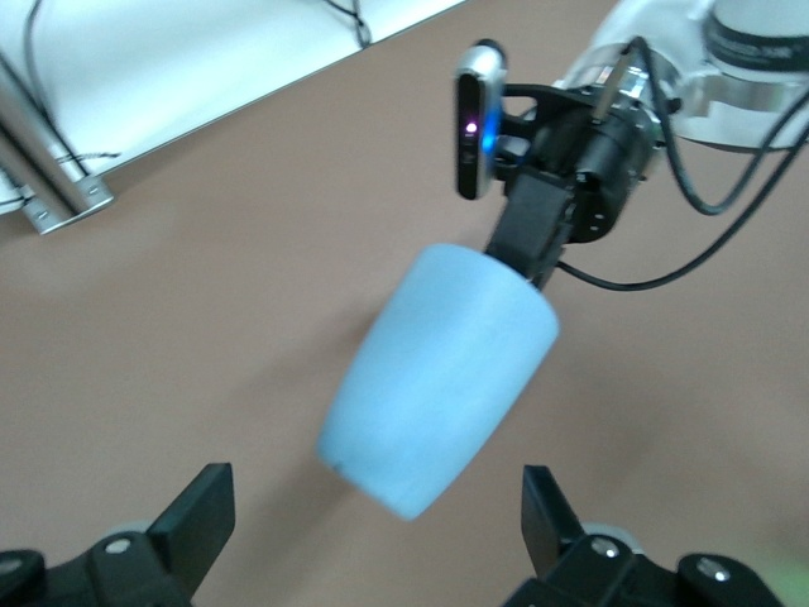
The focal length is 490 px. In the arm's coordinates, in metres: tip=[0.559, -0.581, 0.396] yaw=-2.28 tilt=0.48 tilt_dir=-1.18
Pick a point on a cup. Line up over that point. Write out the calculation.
Cup: pixel (437, 378)
Spot straight below the gripper: (365, 492)
Offset right in the image ≈ 0.029 m
Offset up in the image ≈ 0.045 m
Image right, in the arm's axes = (cos(yaw), sin(yaw)) = (cos(-2.28), sin(-2.28)) = (-0.651, -0.759)
Image up, in the arm's axes = (-sin(yaw), cos(yaw)) = (0.759, -0.651)
Move = offset right × image right + offset up × image up = 0.029 × (-0.651, -0.759) + 0.045 × (0.759, -0.651) = (0.015, -0.051) m
Goal = tip + move = (0.559, -0.581) + (0.015, -0.051) = (0.574, -0.632) m
Distance to move = √(0.015² + (-0.051)²) = 0.053 m
Lined up before moving (within 0.02 m)? 0.053 ≥ 0.02, so no
